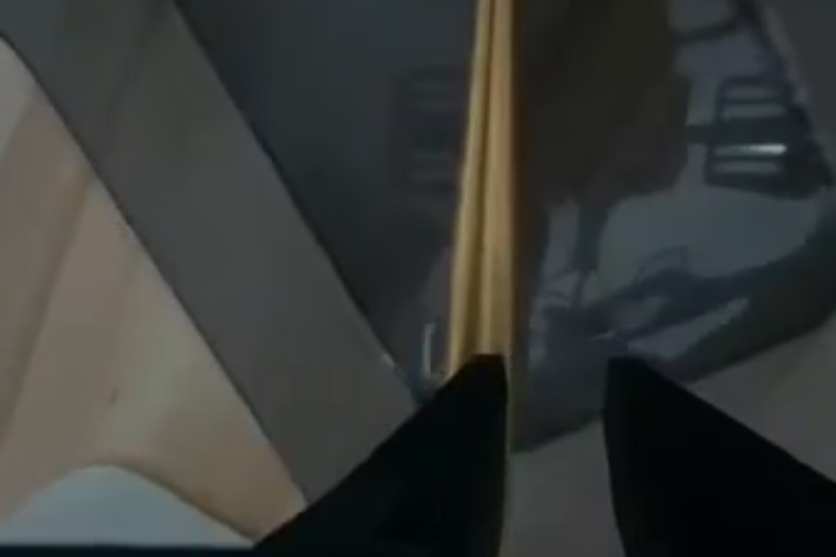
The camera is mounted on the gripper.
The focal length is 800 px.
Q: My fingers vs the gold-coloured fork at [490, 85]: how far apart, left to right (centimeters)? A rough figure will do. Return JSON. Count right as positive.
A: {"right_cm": -1}
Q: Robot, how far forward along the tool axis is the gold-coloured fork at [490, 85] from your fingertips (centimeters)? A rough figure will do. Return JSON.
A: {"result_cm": 7}
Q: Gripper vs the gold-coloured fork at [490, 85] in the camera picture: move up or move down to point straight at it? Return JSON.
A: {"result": "up"}
